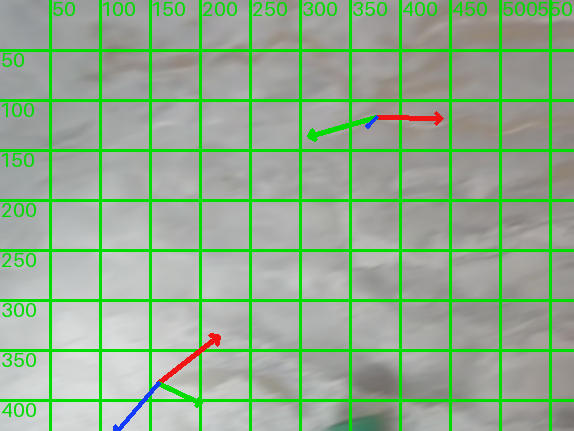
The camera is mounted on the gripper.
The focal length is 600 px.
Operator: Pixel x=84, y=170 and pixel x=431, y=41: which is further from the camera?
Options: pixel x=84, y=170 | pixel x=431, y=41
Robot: pixel x=84, y=170
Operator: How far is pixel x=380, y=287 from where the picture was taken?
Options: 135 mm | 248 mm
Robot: 135 mm
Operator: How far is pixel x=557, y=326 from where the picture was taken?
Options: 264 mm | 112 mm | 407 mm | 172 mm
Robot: 112 mm
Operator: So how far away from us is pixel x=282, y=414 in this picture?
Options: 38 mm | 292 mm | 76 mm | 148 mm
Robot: 148 mm
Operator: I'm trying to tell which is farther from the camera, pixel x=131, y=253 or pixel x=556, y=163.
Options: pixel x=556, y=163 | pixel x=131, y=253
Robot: pixel x=131, y=253
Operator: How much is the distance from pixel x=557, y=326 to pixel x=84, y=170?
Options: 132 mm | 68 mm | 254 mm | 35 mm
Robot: 132 mm
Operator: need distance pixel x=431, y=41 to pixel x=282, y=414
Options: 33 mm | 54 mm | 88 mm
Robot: 88 mm
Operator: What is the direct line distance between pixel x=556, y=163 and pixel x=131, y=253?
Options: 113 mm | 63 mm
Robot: 113 mm
